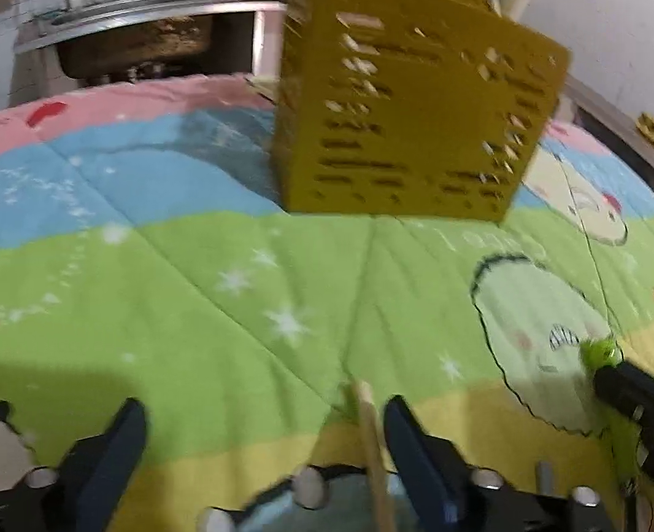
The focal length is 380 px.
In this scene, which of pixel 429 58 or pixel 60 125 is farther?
pixel 60 125

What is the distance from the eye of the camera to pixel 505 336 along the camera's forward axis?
0.169 metres

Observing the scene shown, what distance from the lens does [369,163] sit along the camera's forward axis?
19.2 cm

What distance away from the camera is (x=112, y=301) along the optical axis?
141mm

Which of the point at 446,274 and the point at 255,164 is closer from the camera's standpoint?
the point at 446,274

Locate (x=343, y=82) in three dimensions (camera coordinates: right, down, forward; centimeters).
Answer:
(1.0, -8.2, 15.7)

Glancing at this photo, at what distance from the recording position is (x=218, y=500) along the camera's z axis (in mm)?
100

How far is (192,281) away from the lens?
157 millimetres

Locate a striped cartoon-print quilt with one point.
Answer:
(202, 259)

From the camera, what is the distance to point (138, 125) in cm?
23.4

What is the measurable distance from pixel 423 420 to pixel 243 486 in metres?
0.070

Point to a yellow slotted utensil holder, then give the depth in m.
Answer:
(410, 112), 0.174 m

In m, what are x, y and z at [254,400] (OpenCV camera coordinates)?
(-0.025, 0.048, 0.127)

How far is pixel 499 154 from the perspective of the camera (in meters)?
0.203

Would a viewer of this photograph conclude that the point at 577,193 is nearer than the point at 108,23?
Yes

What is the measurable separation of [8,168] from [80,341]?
17.2cm

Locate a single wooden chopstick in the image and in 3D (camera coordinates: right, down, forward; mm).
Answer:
(380, 517), at (21, 81, 105)

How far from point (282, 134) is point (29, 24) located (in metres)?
1.201

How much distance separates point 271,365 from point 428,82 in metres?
0.147

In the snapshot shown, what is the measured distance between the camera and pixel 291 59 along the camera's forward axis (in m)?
0.171
